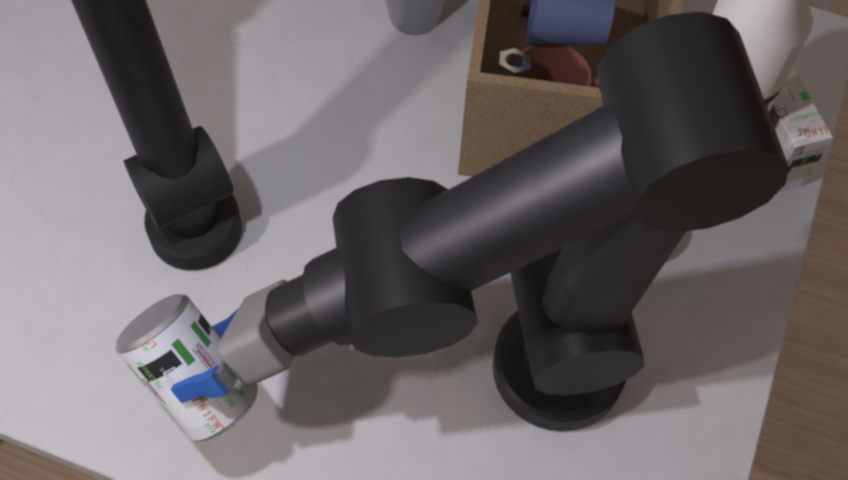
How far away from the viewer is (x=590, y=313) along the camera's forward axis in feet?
2.927

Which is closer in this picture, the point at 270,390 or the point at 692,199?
the point at 692,199

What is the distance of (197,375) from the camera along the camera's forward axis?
89.2cm

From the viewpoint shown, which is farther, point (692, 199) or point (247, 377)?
point (247, 377)

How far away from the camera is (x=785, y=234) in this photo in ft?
3.839

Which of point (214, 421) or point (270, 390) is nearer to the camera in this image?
point (214, 421)

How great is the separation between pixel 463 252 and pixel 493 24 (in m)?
0.571

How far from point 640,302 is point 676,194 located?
0.449 m

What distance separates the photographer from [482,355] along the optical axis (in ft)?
3.594

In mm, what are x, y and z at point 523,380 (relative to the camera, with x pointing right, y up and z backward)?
(94, -133, -1047)

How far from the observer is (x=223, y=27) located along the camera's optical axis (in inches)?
50.56

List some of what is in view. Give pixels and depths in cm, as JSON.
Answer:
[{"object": "nut", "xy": [514, 60], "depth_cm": 114.6}]

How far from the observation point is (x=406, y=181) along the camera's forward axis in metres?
0.842

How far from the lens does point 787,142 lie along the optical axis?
3.683 feet

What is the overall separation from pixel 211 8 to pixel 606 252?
2.226 ft

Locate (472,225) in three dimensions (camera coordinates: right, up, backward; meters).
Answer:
(0.034, 0.010, -0.779)

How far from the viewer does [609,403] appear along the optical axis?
1040mm

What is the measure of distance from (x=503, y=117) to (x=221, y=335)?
350 millimetres
